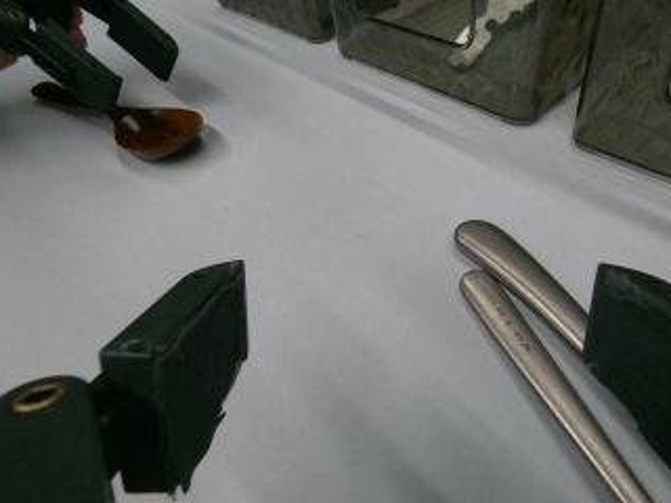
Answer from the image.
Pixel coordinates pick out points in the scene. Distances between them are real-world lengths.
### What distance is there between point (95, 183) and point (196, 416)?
~223 millimeters

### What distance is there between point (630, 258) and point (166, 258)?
~185 millimeters

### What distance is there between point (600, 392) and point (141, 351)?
~123 millimeters

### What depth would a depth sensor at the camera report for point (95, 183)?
~258 millimeters

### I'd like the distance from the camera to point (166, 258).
~205 millimeters

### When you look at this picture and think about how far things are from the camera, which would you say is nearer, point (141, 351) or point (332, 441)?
point (141, 351)

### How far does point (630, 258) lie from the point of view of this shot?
~154 millimeters

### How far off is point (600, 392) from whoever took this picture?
~126 millimeters

